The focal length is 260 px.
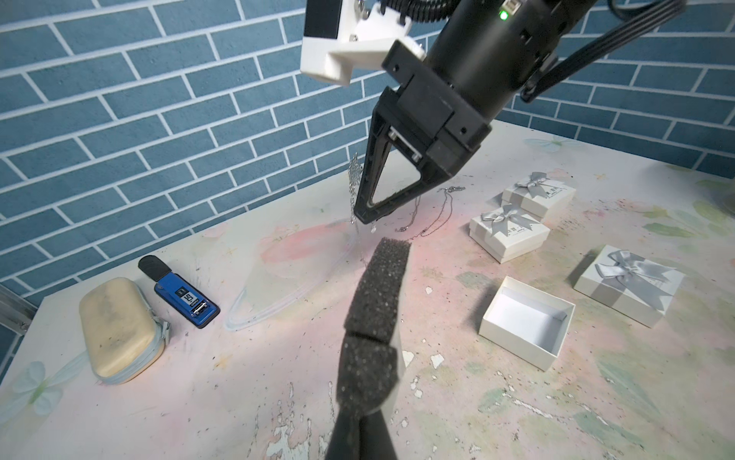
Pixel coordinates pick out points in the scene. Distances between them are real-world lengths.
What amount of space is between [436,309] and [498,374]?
9.0 centimetres

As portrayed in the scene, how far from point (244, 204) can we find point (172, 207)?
0.432 feet

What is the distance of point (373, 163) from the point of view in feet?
0.580

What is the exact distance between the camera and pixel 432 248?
40.3 cm

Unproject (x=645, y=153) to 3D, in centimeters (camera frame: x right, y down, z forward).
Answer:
(60.7, -18.6, 54.6)

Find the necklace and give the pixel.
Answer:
(436, 214)

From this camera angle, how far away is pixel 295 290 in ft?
1.244

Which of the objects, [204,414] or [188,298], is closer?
[204,414]

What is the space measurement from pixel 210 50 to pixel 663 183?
31.56 inches

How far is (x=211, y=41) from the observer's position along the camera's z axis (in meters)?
0.435

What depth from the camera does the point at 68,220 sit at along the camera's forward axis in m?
0.427

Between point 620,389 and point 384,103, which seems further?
point 620,389

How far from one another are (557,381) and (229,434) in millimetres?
330

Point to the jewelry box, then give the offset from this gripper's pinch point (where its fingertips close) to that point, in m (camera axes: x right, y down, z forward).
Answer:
[525,318], offset (0.193, 0.028, 0.204)

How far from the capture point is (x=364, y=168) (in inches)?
7.13

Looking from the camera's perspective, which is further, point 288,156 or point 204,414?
point 288,156

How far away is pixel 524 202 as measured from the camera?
0.409 m

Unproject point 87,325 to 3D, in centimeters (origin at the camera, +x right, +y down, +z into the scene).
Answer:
(-34.4, 9.2, 32.6)

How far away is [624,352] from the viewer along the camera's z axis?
0.865ft
